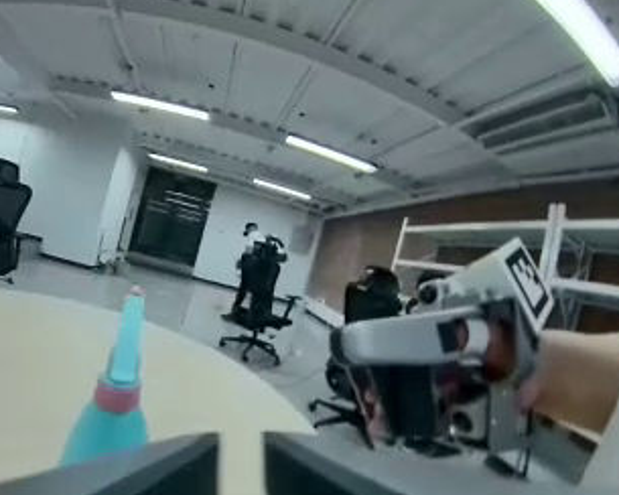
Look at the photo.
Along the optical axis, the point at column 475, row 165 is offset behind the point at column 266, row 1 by 1.90 meters.
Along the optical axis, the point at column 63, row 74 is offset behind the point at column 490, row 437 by 2.99 meters.
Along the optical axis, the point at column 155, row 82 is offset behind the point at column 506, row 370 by 3.25 meters.
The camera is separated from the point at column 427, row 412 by 0.22 meters.
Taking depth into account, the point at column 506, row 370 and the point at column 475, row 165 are 4.42 meters apart.
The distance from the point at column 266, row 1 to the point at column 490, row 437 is 2.78 meters.
